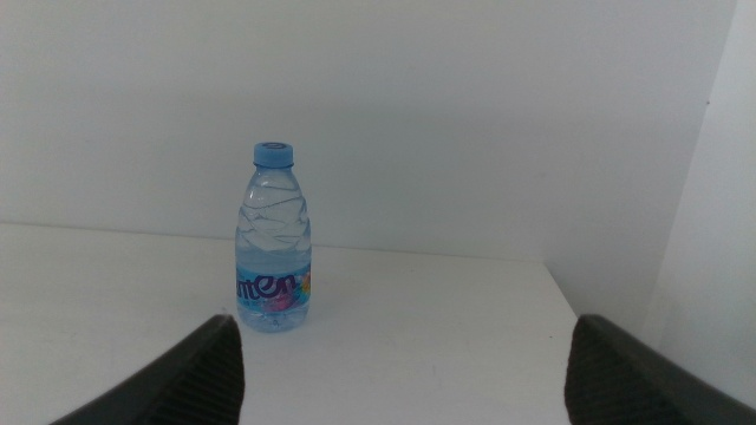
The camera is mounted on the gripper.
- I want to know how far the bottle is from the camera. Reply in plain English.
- Estimated at 44.8 centimeters.
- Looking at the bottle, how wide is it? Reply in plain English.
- 6.2 centimeters or so.
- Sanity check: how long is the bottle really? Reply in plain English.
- It comes to about 16.4 centimeters.
